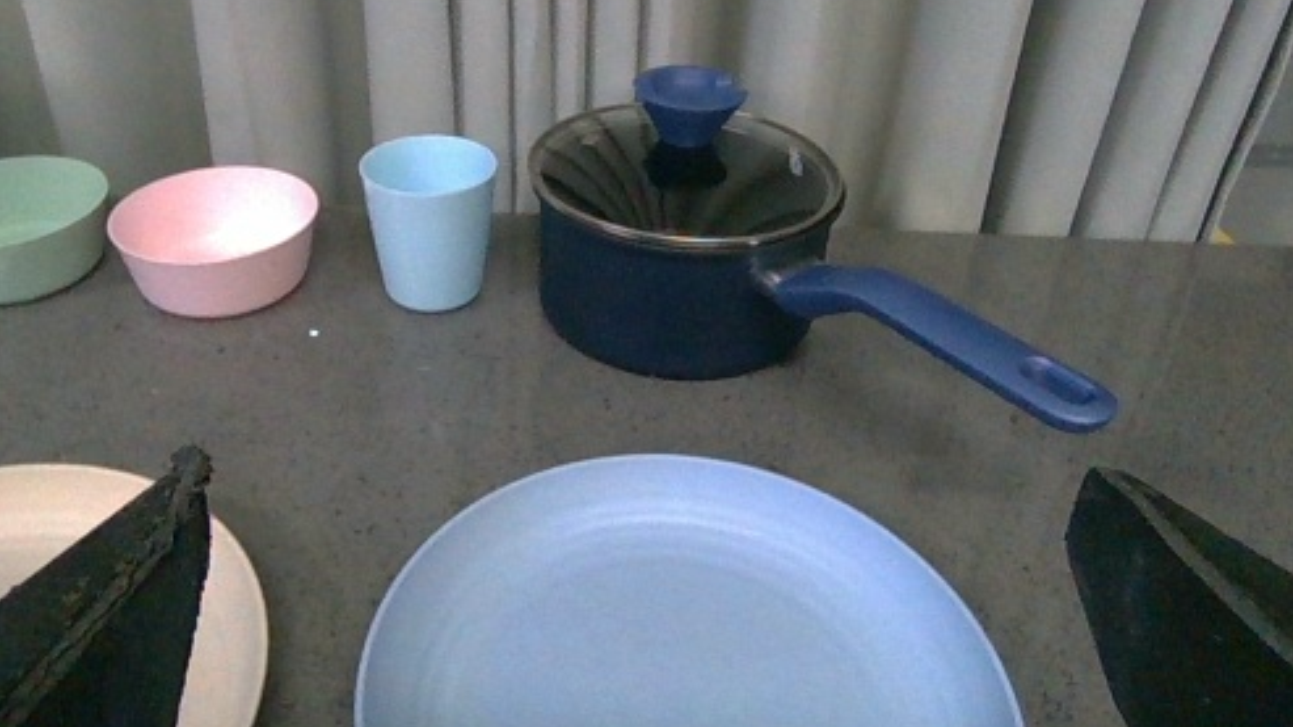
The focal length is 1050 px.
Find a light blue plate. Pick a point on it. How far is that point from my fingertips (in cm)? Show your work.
Where the fingertips would meet: at (625, 499), depth ~ 10.0 cm
Light blue plate: at (685, 702), depth ~ 37.6 cm
Ahead = object depth - fingertip depth = 37.6 - 10.0 = 27.6 cm
Right of the fingertips ~ 4.3 cm
Down from the fingertips ~ 13.5 cm
Distance = sqrt(ahead**2 + right**2 + down**2) = sqrt(27.6**2 + 4.3**2 + 13.5**2) = 31.0 cm
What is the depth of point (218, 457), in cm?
49.5
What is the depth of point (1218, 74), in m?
0.633
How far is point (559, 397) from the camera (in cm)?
54.2
